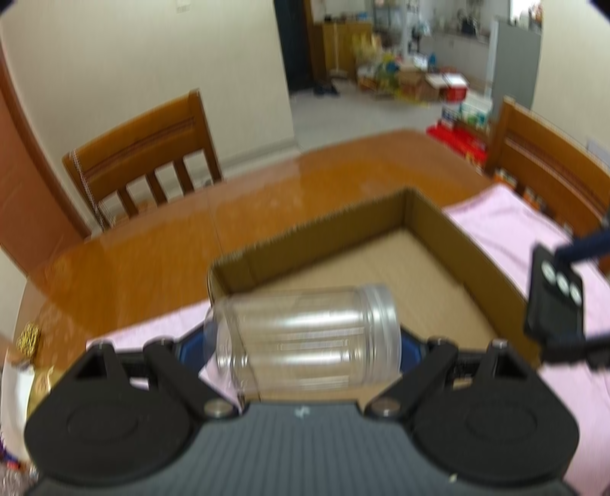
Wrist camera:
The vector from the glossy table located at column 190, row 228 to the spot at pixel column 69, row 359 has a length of 0.28 m.
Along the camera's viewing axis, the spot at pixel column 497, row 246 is 0.32 m out.
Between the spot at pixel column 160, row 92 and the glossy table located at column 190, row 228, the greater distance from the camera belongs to the spot at pixel column 160, row 92.
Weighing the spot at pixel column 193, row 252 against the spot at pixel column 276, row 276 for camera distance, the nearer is the spot at pixel column 276, row 276.
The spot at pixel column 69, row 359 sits 0.28 m from the camera.
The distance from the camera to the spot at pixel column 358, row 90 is 2.95 m.
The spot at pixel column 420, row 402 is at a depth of 0.06 m.
